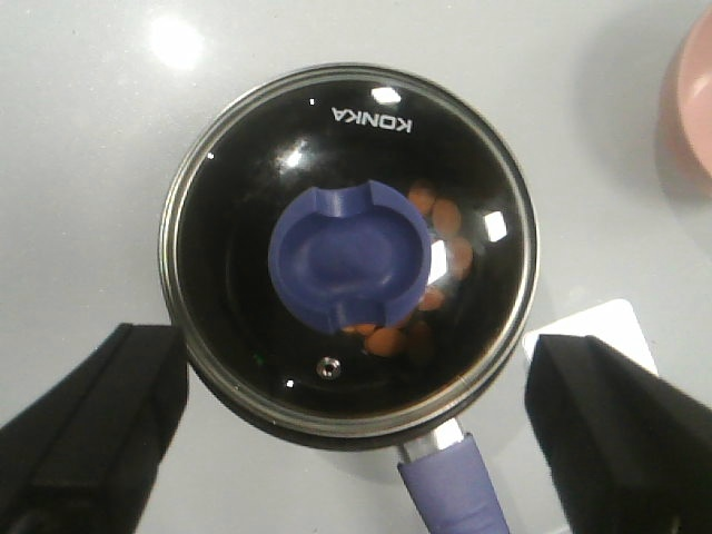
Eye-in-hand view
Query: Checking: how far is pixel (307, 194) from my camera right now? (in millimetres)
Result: 210
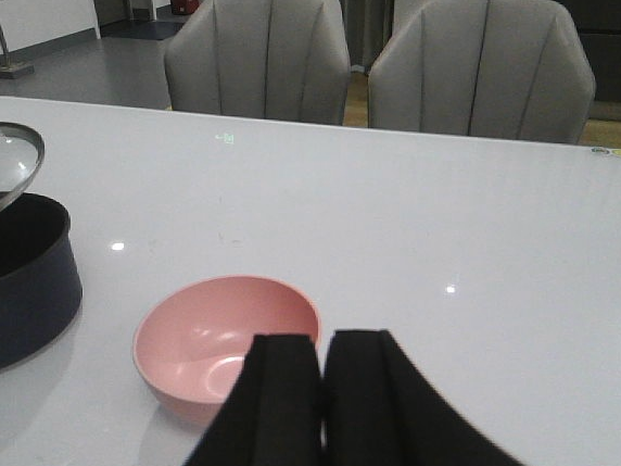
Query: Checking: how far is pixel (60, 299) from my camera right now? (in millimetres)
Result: 459
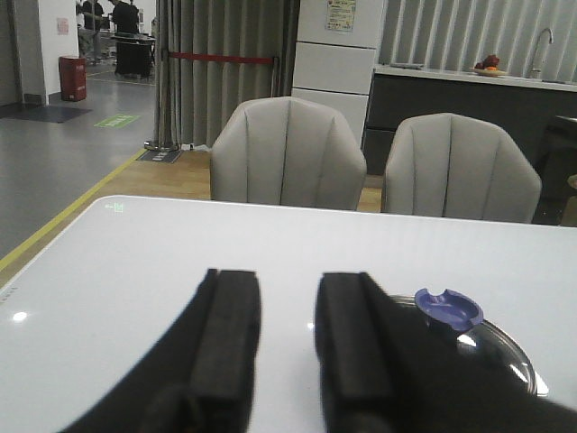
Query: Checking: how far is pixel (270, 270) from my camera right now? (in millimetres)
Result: 710
